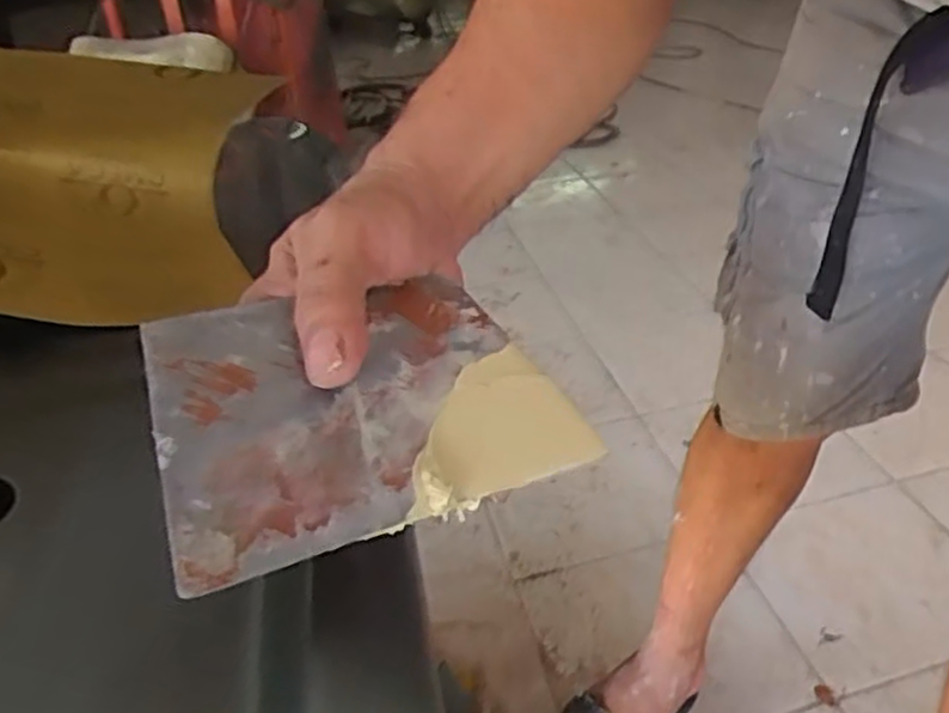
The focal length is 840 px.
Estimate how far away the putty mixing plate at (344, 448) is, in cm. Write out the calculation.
Endpoints: (166, 526), (600, 439)
Actual span ≈ 14.7 cm
Apparent span = √((600 - 166)² + (526 - 439)²) = 443 px
Depth = focal length × actual span / apparent span = 840 × 14.7 / 443 = 27.9 cm
